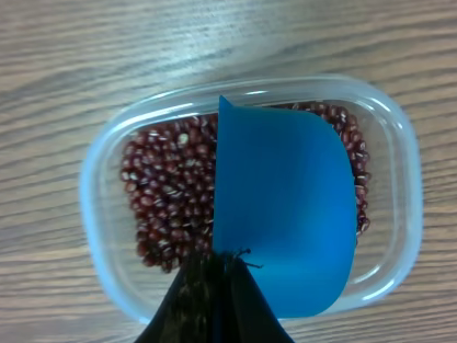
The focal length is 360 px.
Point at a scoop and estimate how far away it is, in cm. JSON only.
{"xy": [284, 184], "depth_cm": 11.1}
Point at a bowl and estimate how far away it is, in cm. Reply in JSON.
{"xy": [364, 101], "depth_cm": 16.2}
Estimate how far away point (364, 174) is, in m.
0.196
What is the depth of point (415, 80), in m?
0.228
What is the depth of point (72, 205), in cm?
24.0
